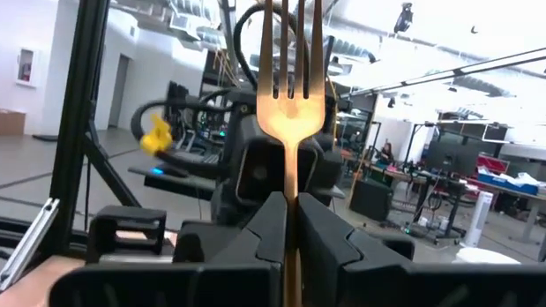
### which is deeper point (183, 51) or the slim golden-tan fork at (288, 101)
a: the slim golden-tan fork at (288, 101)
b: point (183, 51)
b

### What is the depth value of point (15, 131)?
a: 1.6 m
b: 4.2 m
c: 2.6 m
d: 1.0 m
b

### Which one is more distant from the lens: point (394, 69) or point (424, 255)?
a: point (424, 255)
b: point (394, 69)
b

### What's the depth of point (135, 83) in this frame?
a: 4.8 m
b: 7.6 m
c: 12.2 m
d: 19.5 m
a

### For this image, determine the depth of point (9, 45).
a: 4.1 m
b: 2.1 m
a

